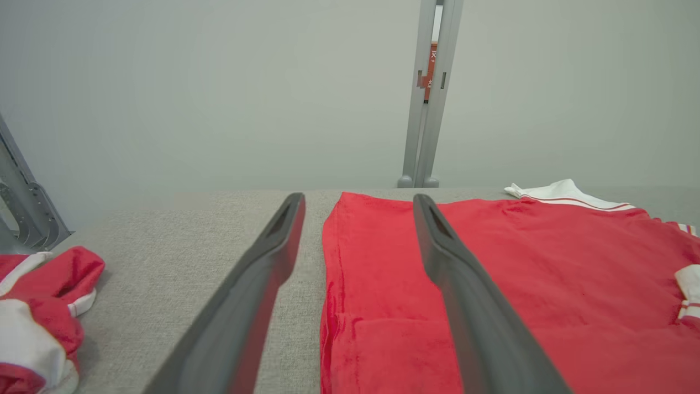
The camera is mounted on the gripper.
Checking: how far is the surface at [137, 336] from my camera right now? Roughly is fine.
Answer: about 197 mm
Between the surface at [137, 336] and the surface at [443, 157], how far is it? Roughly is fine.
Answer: about 660 mm
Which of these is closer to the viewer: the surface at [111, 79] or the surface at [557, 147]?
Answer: the surface at [111, 79]
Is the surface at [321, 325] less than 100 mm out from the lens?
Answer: no
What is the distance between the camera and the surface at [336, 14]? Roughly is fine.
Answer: about 521 mm
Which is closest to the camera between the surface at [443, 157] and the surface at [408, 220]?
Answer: the surface at [408, 220]
